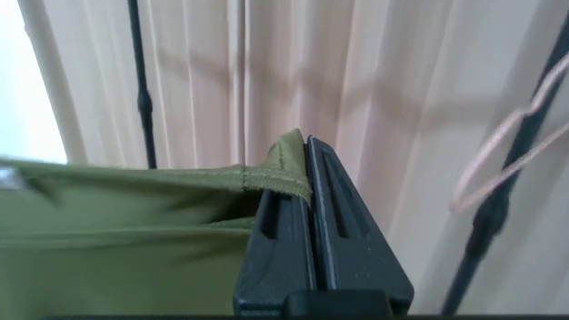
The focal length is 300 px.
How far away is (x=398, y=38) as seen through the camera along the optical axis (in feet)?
1.91

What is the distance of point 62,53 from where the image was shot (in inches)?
41.34

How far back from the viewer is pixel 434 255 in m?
0.77

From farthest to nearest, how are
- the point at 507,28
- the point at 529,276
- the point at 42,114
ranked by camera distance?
the point at 42,114
the point at 529,276
the point at 507,28

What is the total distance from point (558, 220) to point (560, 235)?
0.04m

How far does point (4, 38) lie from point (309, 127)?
1353 mm

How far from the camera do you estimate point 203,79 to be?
82.2 centimetres

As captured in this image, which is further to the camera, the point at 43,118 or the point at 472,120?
the point at 43,118

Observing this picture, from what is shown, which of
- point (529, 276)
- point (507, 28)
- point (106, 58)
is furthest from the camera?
point (106, 58)

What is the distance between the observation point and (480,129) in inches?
23.16

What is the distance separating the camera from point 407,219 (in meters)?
0.75

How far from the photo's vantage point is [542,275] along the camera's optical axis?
65.8cm

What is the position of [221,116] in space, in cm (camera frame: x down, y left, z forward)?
(-12.7, 18.3, 86.5)

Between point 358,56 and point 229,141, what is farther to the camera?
point 229,141

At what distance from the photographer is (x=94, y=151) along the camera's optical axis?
4.162 ft

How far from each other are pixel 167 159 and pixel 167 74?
1.037 feet

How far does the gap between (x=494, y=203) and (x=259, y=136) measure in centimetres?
59.4

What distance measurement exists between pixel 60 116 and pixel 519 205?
163.5 centimetres

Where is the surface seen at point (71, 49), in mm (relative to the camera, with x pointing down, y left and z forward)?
(-389, 750, 1019)

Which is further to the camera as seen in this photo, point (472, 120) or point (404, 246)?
point (404, 246)

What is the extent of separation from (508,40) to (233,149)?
0.70 meters

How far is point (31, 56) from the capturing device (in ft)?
3.79

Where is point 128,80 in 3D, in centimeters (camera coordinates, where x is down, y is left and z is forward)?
(-26.3, 51.4, 96.5)
